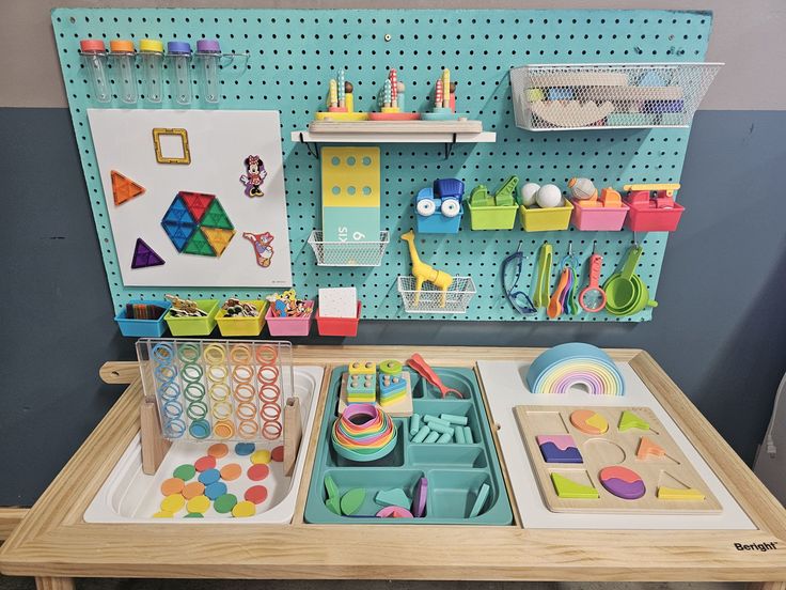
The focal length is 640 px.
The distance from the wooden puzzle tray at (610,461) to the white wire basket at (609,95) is 608 millimeters.
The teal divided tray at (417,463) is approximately 317 millimeters in width.
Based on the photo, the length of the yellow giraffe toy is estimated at 164 millimeters.
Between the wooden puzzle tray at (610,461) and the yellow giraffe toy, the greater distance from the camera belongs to the yellow giraffe toy.
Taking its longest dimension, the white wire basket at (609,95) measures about 334 millimeters.
